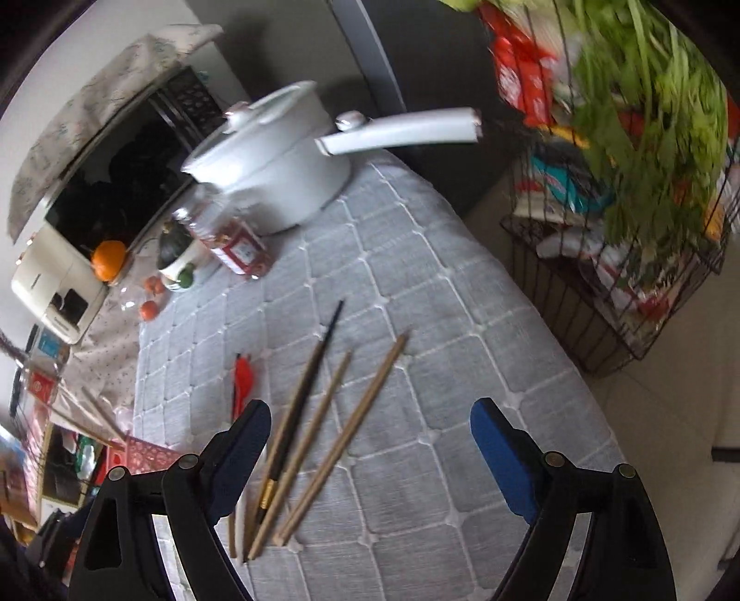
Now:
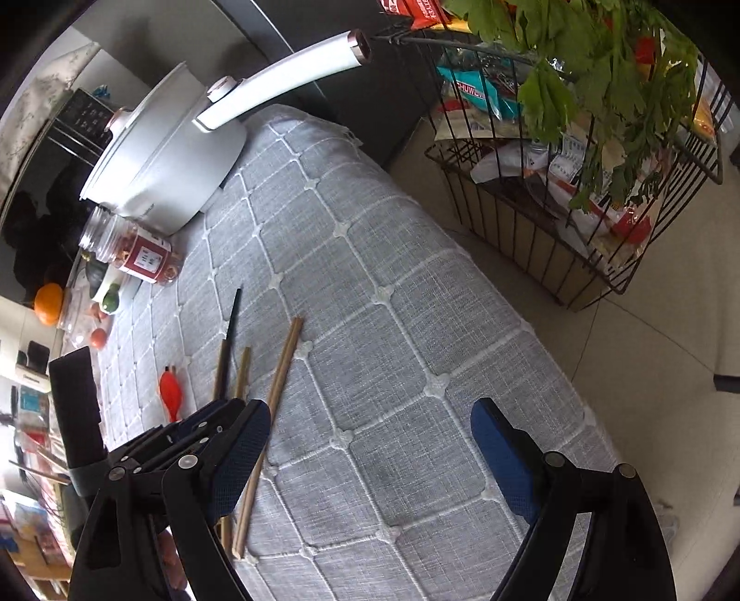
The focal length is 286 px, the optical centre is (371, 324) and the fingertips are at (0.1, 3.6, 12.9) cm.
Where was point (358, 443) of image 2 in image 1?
[443, 440]
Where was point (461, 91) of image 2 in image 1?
[547, 182]
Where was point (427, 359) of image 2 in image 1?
[508, 380]
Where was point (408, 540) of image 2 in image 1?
[473, 524]
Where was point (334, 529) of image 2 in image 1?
[403, 516]
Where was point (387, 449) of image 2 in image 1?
[467, 447]
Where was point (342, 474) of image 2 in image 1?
[423, 465]
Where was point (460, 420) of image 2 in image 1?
[528, 426]
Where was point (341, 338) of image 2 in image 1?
[439, 357]
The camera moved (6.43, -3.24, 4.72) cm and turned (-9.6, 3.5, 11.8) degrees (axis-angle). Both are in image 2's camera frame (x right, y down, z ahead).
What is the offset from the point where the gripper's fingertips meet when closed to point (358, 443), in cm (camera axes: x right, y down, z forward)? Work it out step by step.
Same point in image 1: (443, 440)
Lens distortion: too large to triangulate
Depth by eye ≈ 16.8 cm
Right of the camera ≈ -0.9 cm
Down from the camera ≈ 7.4 cm
Offset = (right, down, depth) − fingertips = (-0.9, 7.4, 16.8) − (0.1, 3.6, 12.9) = (-1.0, 3.8, 3.9) cm
Between the fingers? no
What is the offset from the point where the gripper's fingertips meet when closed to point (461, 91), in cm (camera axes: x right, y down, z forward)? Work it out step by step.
Same point in image 1: (547, 182)
Lens distortion: too large to triangulate
Depth by eye ≈ 18.2 cm
Right of the camera ≈ 8.0 cm
Down from the camera ≈ -20.9 cm
Offset = (right, down, depth) − fingertips = (8.0, -20.9, 18.2) − (0.1, 3.6, 12.9) = (7.9, -24.5, 5.3) cm
Between the fingers? no
